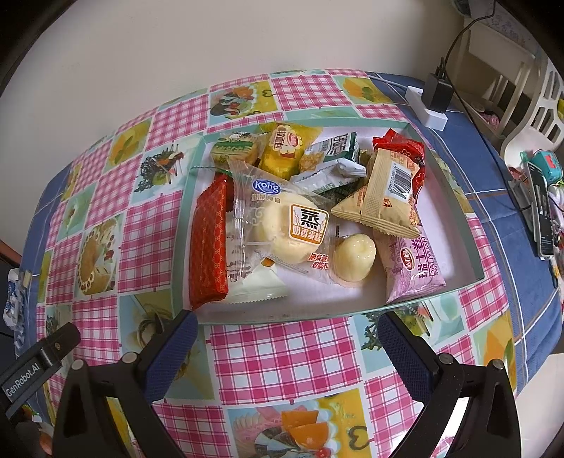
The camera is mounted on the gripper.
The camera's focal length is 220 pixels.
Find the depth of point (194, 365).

6.5 in

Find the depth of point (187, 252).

7.6 in

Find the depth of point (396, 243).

6.3 in

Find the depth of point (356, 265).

6.4 in

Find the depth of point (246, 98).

12.5 in

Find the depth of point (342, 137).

6.9 in

